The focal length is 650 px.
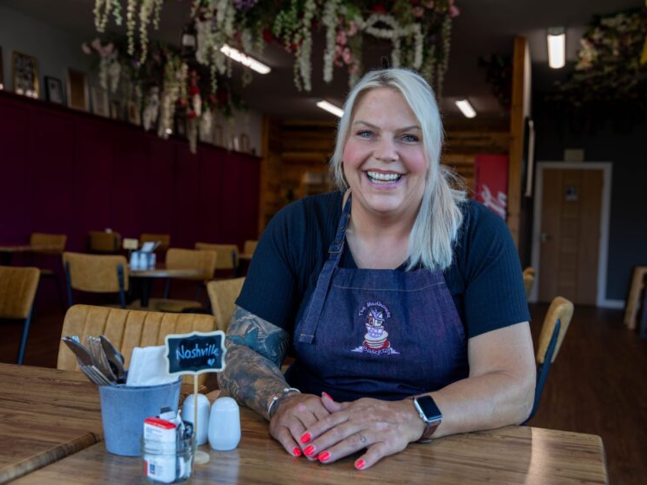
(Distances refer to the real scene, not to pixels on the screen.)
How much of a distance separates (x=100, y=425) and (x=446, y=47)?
20.9 ft

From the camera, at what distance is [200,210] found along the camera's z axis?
39.6 ft

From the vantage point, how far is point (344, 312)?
1.57m

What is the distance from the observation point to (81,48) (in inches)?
358

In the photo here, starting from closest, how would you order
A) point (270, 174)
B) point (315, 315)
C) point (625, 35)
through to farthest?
1. point (315, 315)
2. point (625, 35)
3. point (270, 174)

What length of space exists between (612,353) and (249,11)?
5.28 metres

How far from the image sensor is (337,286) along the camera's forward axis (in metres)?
1.60

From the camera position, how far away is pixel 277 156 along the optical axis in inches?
596

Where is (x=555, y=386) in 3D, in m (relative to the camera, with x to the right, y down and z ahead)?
(1.94, 1.21, 5.35)

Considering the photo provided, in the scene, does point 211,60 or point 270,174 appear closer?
point 211,60

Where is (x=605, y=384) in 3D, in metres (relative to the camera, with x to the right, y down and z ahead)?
(2.42, 1.22, 5.49)

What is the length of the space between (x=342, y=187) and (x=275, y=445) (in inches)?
34.8

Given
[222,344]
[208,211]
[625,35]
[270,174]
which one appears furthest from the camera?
[270,174]

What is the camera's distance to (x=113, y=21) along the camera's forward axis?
823cm

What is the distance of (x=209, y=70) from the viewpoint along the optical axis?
32.9 ft

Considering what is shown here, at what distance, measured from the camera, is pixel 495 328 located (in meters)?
1.51

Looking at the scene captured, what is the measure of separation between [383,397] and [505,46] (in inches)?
316

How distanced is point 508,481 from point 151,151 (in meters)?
10.0

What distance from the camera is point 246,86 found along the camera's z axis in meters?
11.3

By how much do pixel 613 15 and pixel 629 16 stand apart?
0.55ft

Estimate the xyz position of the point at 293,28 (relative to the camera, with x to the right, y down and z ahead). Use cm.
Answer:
(-29, -208, 629)

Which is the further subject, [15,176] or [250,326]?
[15,176]

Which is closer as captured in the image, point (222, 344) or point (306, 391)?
point (222, 344)
